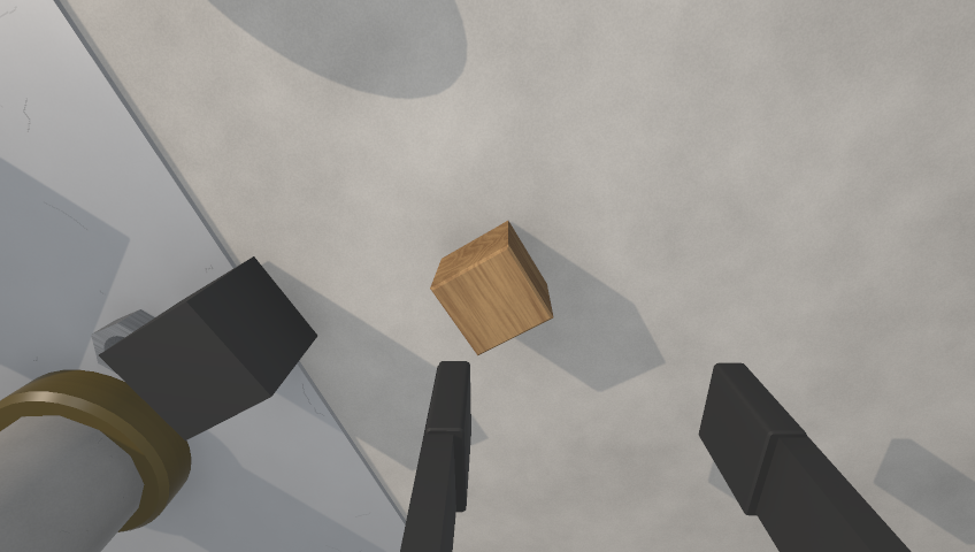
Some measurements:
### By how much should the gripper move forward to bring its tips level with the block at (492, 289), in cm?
3.6 centimeters.

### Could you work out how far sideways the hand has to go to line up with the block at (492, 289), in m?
Left 0.029 meters.

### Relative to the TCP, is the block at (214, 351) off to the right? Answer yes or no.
No.

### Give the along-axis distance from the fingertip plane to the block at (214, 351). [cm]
2.5 centimeters.

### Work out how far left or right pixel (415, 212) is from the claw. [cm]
Left 6.0 centimeters.

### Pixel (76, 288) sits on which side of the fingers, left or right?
Left.

